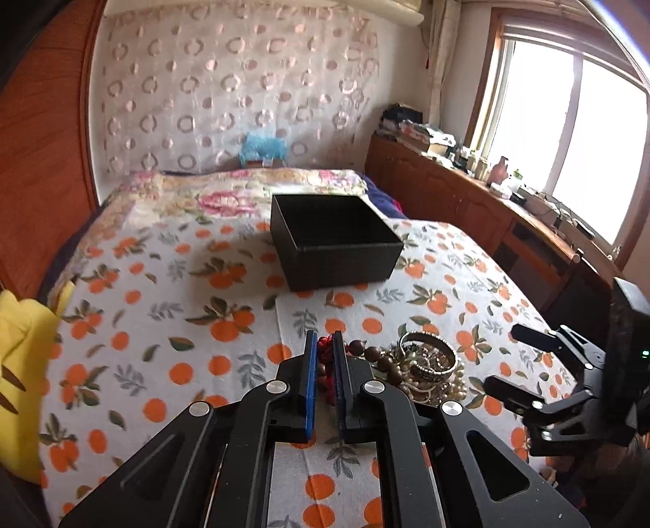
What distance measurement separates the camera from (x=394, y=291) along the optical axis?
0.30 m

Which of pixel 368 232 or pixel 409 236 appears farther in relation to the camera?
pixel 409 236

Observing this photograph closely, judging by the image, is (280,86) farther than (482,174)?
Yes

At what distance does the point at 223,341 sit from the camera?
20.4cm

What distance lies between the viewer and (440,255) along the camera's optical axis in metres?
0.39

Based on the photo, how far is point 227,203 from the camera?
997 mm

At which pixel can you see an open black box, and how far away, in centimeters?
(333, 248), 23.9 centimeters

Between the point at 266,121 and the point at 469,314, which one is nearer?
the point at 469,314

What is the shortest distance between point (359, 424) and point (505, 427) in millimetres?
234

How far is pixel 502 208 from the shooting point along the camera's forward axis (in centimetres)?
108.2

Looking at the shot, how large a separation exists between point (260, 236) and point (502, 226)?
4.405 feet

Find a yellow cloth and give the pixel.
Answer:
(20, 366)

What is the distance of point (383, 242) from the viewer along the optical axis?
30.6 cm

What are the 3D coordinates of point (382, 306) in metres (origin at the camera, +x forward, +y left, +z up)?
(0.273, -0.064, -0.034)

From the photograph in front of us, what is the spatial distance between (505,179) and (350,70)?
58.18 inches

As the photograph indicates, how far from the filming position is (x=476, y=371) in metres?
0.22

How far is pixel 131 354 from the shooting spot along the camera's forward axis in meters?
0.17

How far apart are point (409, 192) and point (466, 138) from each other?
720 millimetres

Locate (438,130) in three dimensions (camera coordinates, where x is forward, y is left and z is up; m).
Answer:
(1.598, -0.905, 1.167)

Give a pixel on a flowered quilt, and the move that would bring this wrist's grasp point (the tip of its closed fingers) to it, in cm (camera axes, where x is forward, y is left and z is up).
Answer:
[244, 191], offset (99.1, 39.0, 44.6)
